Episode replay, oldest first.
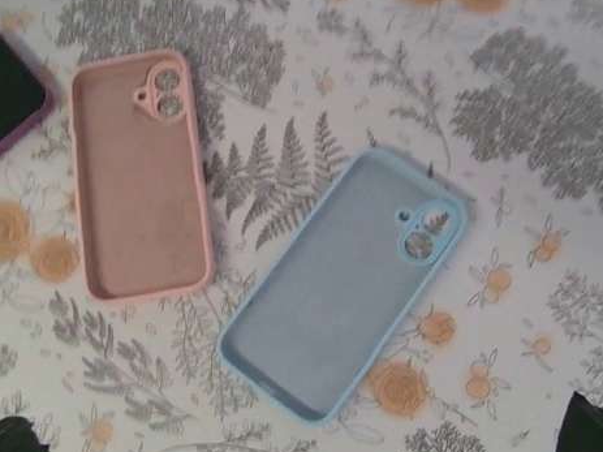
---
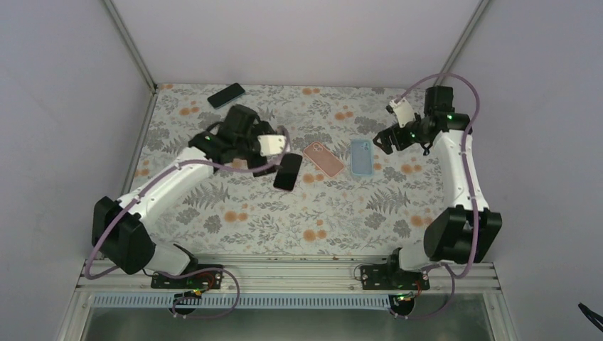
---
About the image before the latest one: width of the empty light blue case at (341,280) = 7.6 centimeters
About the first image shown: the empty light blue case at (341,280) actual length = 15.4 centimeters
